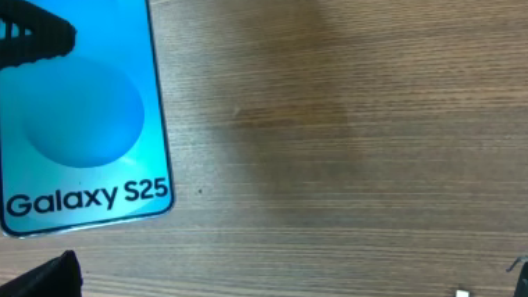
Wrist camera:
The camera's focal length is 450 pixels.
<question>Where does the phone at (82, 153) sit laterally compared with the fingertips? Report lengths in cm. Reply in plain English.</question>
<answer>9.4cm left, more or less.</answer>
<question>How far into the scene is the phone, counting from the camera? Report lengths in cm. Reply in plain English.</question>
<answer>19.5cm from the camera.</answer>
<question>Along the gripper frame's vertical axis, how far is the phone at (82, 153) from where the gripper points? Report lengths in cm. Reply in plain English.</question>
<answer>The gripper should go 2.5cm down.</answer>
